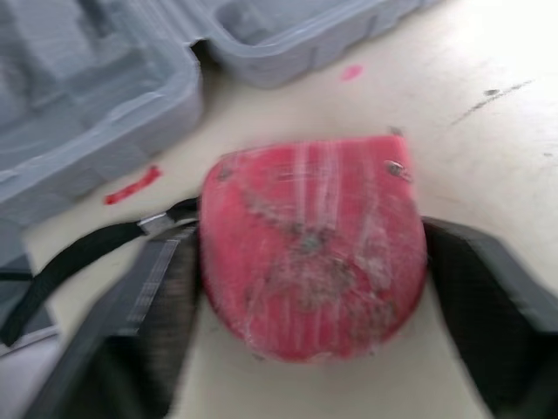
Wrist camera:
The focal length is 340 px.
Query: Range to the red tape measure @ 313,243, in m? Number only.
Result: 0.082
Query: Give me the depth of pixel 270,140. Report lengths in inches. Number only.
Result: 4.3
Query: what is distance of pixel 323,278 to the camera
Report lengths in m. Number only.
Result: 0.079
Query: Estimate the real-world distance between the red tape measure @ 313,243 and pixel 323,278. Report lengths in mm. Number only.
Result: 8
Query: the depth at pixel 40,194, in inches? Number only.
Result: 3.6
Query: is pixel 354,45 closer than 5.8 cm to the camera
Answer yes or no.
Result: No.
